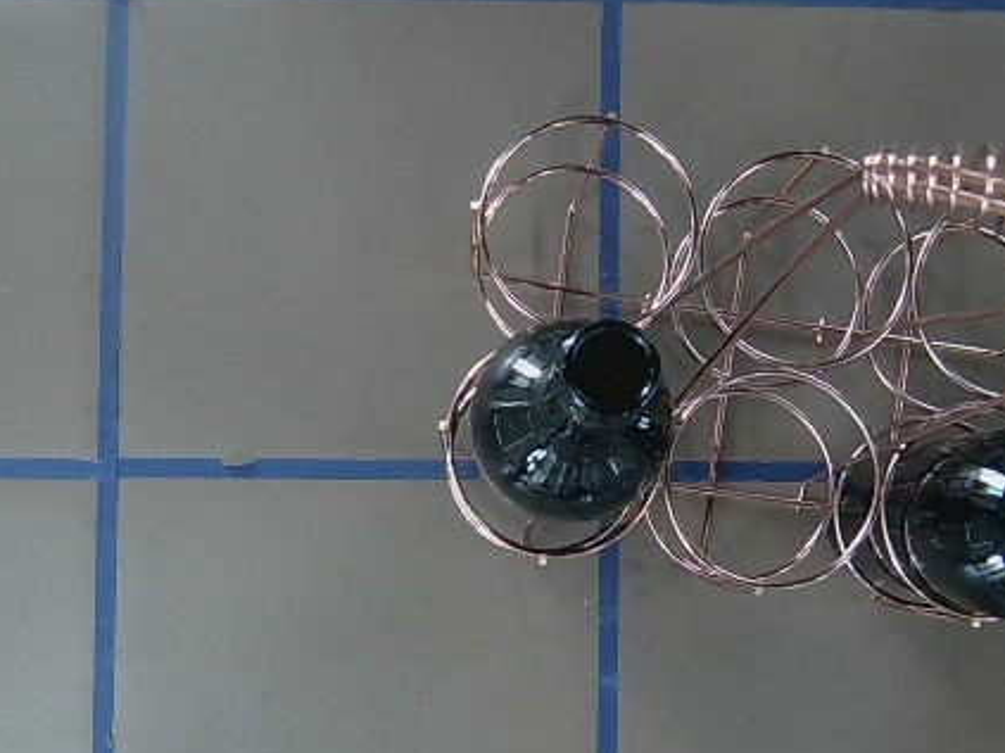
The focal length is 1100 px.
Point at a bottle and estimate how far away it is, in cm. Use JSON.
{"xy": [573, 402], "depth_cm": 28.9}
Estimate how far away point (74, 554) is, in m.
0.530
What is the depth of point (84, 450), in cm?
53.1
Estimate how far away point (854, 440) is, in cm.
54.5
